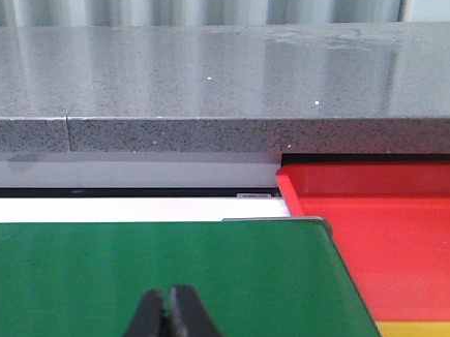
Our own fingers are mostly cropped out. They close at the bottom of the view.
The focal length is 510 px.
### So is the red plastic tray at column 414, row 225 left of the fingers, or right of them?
Right

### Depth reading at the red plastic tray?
~491 millimeters

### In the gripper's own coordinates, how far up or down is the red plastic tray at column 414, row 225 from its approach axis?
Down by 135 millimeters

